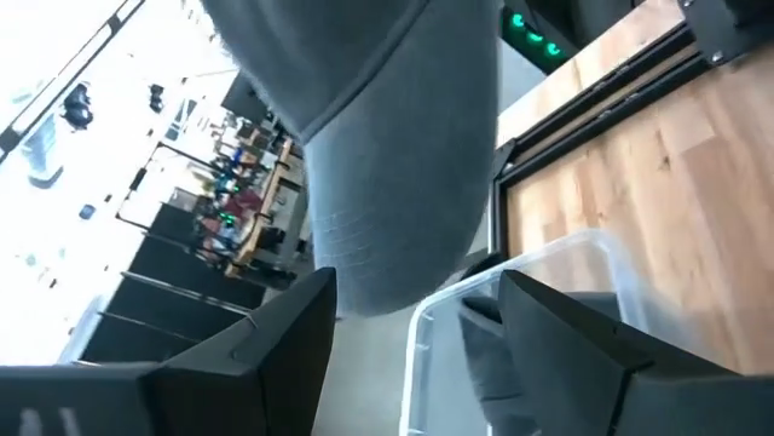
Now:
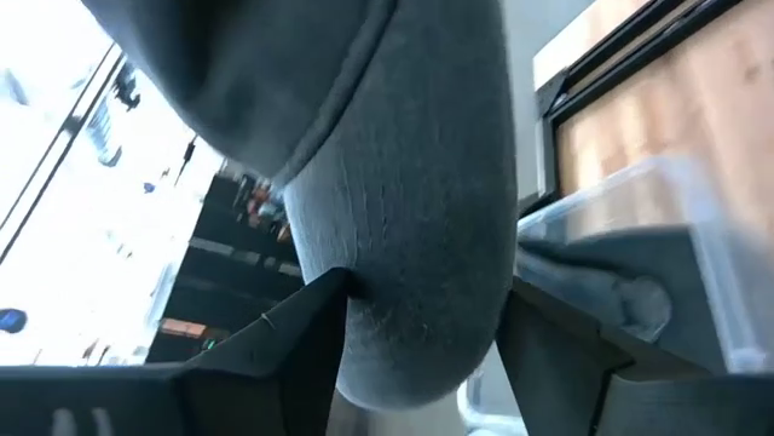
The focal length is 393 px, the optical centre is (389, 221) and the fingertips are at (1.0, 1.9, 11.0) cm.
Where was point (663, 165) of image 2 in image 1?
[596, 237]
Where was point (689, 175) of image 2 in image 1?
[617, 247]
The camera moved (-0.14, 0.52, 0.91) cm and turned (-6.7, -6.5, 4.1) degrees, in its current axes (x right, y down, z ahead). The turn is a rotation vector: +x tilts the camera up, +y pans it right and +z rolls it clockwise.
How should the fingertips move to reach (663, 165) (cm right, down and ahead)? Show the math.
Same point in image 1: (596, 237)
Lens distortion: small, but the shift is too small to rely on once the turn is undone
Depth by eye ≈ 27.0 cm
Right of the camera ≈ 19.0 cm
Down from the camera ≈ -3.9 cm
From the fingertips = (right, down, depth) − fingertips = (19.0, -3.9, 27.0) − (1.0, 1.9, 11.0) = (18.0, -5.8, 16.0) cm
Would closing now pinch that exact spot? no
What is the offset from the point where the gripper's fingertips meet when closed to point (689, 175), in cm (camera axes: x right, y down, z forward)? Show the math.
Same point in image 1: (617, 247)
Lens distortion: small, but the shift is too small to rely on once the turn is undone
Depth by eye ≈ 25.4 cm
Right of the camera ≈ 19.7 cm
Down from the camera ≈ -3.1 cm
From the fingertips = (right, down, depth) − fingertips = (19.7, -3.1, 25.4) − (1.0, 1.9, 11.0) = (18.7, -5.0, 14.4) cm
Would closing now pinch that exact spot? no
